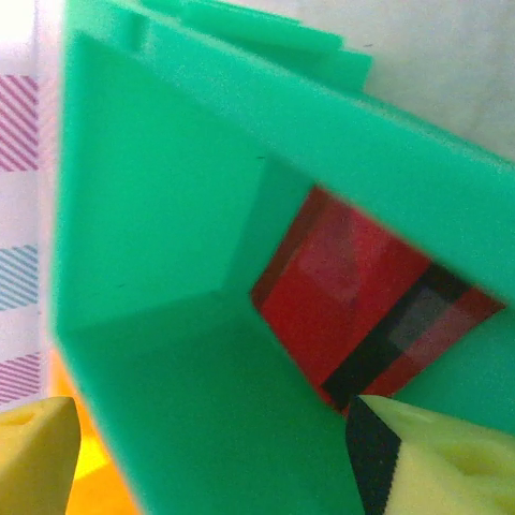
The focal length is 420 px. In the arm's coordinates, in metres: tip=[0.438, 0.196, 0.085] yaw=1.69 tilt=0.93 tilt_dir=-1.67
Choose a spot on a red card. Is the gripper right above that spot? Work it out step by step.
Red card: pixel (351, 311)
Going straight down, the gripper lands at: (373, 338)
Offset right in the image ≈ -0.007 m
Offset up in the image ≈ 0.006 m
Image right, in the arm's axes = (cos(yaw), sin(yaw)) = (cos(1.69), sin(1.69)) = (-0.119, 0.993)
Image up, in the arm's axes = (-sin(yaw), cos(yaw)) = (-0.993, -0.119)
Move = offset right * image right + offset up * image up = -0.007 * (-0.119, 0.993) + 0.006 * (-0.993, -0.119) = (-0.005, -0.008) m
New position = tip + move = (0.438, 0.196) + (-0.005, -0.008) = (0.433, 0.188) m
Distance to move = sqrt((-0.005)^2 + (-0.008)^2) = 0.009 m
Lined up (within 0.02 m)? 0.009 < 0.02, so yes
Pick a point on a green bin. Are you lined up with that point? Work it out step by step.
Green bin: pixel (159, 215)
Going straight down, the gripper lands at: (373, 338)
Offset right in the image ≈ -0.056 m
Offset up in the image ≈ 0.035 m
Image right, in the arm's axes = (cos(yaw), sin(yaw)) = (cos(1.69), sin(1.69)) = (-0.119, 0.993)
Image up, in the arm's axes = (-sin(yaw), cos(yaw)) = (-0.993, -0.119)
Move = offset right * image right + offset up * image up = -0.056 * (-0.119, 0.993) + 0.035 * (-0.993, -0.119) = (-0.028, -0.060) m
New position = tip + move = (0.438, 0.196) + (-0.028, -0.060) = (0.410, 0.136) m
Distance to move = sqrt((-0.028)^2 + (-0.060)^2) = 0.066 m
Lined up (within 0.02 m)? 0.066 >= 0.02, so no
